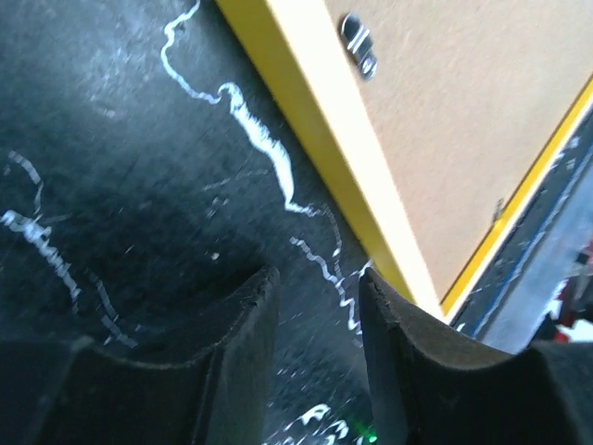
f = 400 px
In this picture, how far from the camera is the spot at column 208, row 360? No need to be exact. 0.07 meters.
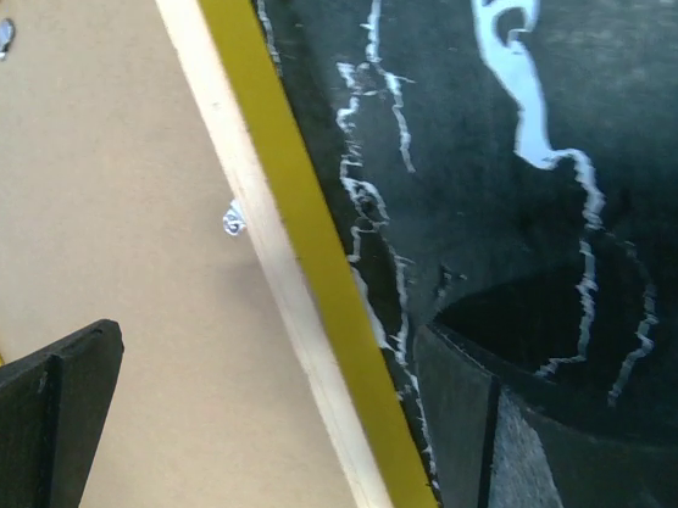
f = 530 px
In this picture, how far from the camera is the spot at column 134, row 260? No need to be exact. 0.22 meters.
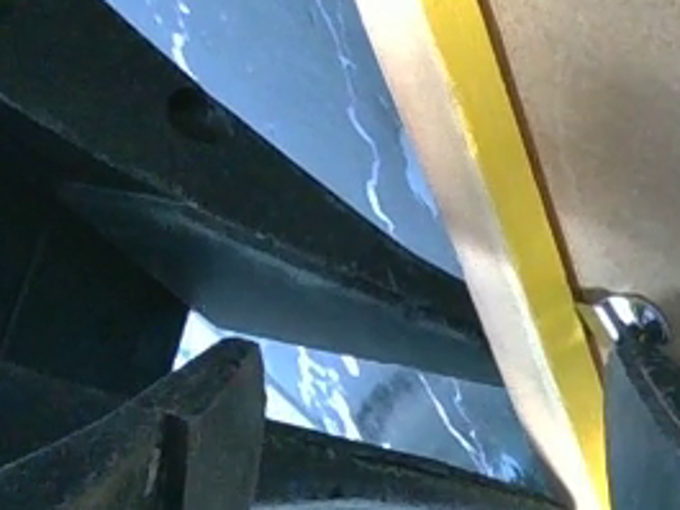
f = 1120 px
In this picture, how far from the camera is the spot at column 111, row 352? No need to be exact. 0.19 meters.
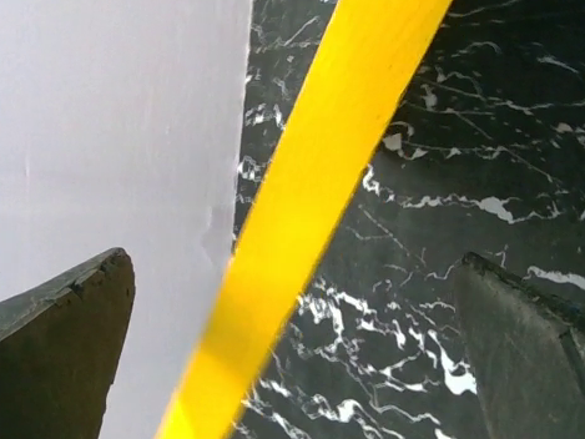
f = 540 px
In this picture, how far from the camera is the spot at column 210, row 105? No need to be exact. 0.63 meters.
